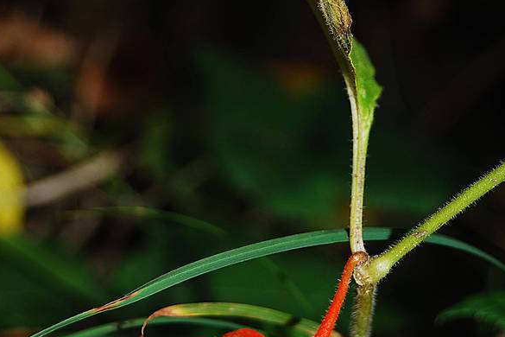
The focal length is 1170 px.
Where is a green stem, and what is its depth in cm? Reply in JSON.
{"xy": [358, 173], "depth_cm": 23.6}
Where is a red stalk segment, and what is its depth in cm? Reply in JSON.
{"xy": [320, 335], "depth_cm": 22.1}
